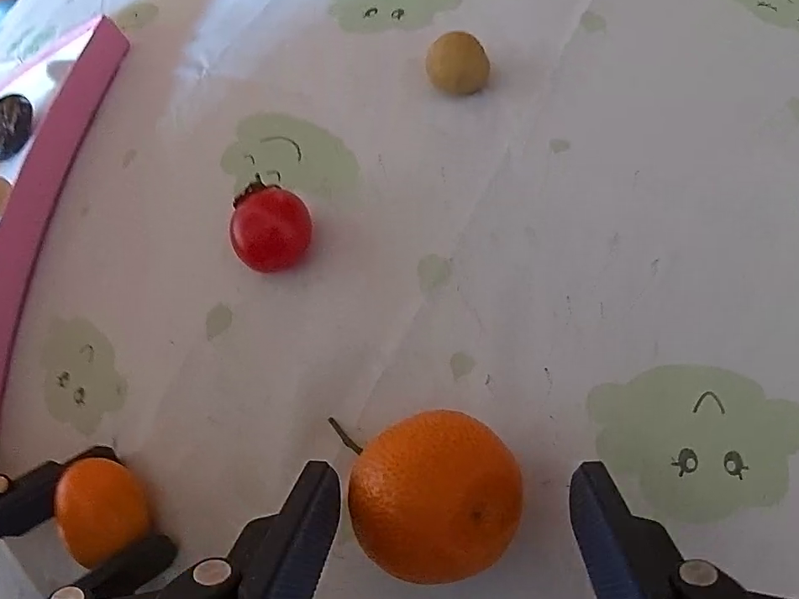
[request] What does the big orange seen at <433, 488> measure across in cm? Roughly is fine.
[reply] About 4 cm.
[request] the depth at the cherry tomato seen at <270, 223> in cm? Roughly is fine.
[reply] About 16 cm.
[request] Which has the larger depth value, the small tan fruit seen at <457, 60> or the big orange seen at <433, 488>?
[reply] The small tan fruit.
